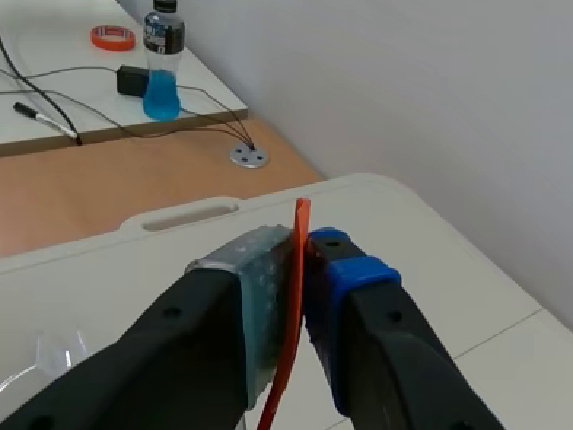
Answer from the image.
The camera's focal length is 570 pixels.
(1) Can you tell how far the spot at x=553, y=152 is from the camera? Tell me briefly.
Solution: 66 centimeters or so.
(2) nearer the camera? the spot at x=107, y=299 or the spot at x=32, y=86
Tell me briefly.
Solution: The spot at x=107, y=299.
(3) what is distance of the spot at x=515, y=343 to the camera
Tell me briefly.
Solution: Estimated at 54 centimeters.
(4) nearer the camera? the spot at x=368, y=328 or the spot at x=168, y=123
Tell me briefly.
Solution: The spot at x=368, y=328 is closer to the camera.
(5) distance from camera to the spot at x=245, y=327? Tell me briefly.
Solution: 10 centimeters from the camera.
